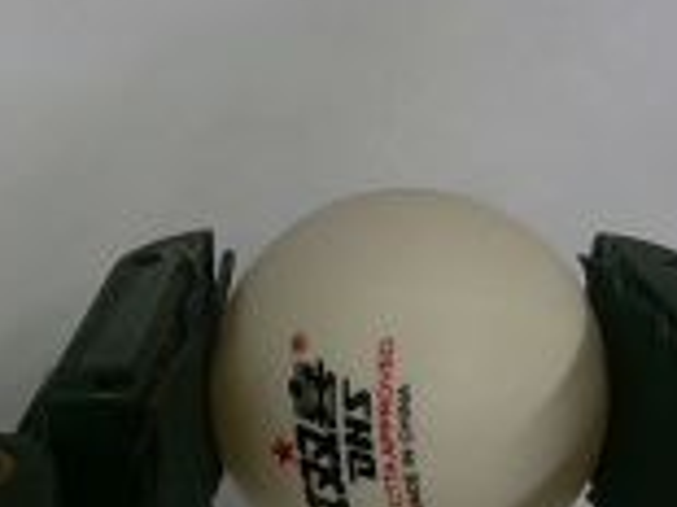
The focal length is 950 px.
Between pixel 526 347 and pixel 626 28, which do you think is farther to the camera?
pixel 626 28

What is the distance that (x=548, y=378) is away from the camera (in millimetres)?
80

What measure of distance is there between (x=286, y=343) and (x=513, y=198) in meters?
0.106

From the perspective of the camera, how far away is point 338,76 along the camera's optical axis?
0.182m

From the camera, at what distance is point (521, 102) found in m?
0.184

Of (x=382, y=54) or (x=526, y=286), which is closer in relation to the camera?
(x=526, y=286)

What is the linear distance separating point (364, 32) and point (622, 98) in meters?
0.052

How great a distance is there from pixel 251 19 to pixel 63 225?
2.15 inches

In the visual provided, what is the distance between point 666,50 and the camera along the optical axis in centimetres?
19.2

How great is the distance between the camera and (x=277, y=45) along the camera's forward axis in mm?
183

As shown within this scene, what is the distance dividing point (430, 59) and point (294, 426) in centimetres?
12.2

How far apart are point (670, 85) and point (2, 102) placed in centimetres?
12.8

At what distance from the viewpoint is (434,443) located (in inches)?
2.96

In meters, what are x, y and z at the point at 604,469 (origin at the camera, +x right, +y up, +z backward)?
(0.026, -0.021, -0.093)

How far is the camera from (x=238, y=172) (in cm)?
17.3

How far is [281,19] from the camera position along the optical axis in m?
0.186

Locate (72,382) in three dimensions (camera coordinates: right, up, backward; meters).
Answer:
(-0.022, -0.010, -0.076)

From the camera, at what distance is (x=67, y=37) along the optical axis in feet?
0.590

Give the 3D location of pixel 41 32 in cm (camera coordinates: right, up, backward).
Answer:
(-5.6, 4.2, -18.0)

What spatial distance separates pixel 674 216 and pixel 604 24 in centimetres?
4.2

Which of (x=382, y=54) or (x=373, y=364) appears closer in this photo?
(x=373, y=364)
